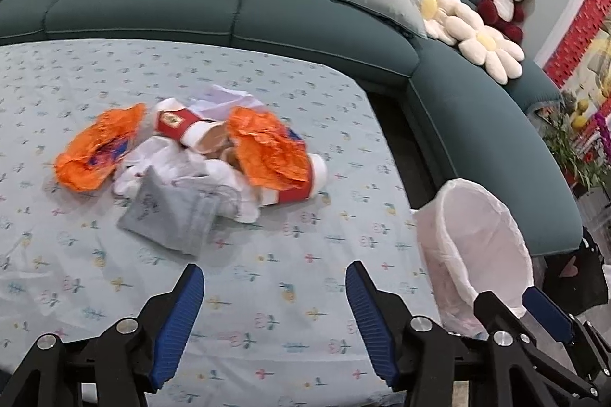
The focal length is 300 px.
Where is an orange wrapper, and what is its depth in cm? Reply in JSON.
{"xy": [273, 160], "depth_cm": 31.0}
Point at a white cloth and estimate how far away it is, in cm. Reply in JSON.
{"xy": [179, 166], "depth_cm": 31.1}
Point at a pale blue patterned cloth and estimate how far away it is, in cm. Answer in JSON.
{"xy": [270, 344], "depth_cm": 25.4}
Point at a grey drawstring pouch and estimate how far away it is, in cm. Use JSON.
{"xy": [176, 216], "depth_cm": 27.2}
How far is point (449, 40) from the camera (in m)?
1.190
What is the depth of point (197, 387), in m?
0.213
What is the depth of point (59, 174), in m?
0.275
